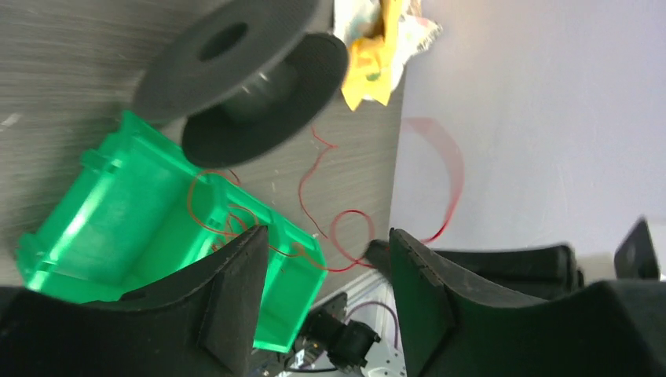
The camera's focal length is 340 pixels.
> How far ahead along the tool axis is the spool from the TCP? I need it in cm. Just the number.
13.7
> How far ahead along the tool axis is the green tray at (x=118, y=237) from the TCP? I need it in cm. Just the number.
11.5
> Sideways, where's the spool compared to the fingertips? I need it in cm. Just the number. Positive means right.
-6.0
